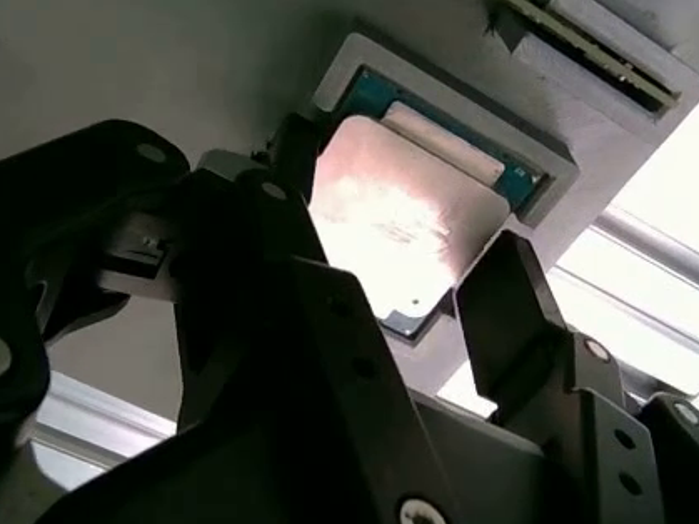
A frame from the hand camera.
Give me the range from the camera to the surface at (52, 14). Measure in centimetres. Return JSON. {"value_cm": 14}
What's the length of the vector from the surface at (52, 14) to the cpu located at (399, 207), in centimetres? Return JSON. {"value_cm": 9}
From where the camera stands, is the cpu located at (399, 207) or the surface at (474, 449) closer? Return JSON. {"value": "surface at (474, 449)"}
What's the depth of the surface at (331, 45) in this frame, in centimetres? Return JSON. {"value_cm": 14}
